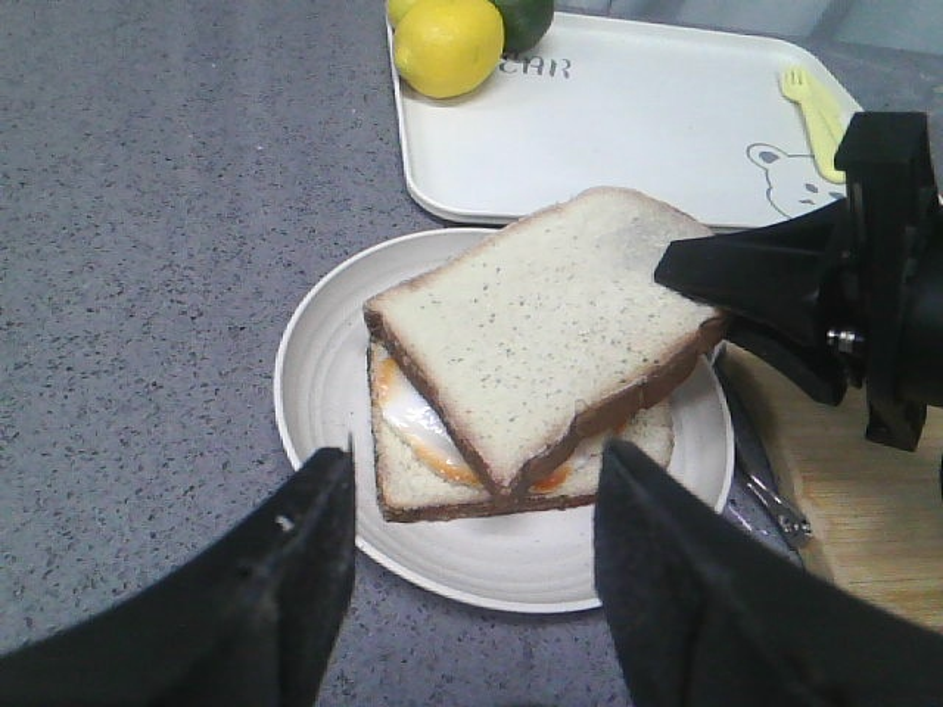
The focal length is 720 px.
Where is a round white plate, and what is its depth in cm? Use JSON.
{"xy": [525, 560], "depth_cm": 28.7}
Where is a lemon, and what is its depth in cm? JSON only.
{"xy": [447, 40], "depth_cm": 46.4}
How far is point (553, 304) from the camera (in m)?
0.30
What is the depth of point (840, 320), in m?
0.24
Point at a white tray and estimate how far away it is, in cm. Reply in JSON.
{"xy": [675, 114], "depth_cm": 55.0}
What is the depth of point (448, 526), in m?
0.29
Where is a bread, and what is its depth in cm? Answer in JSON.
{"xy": [541, 338], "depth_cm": 29.0}
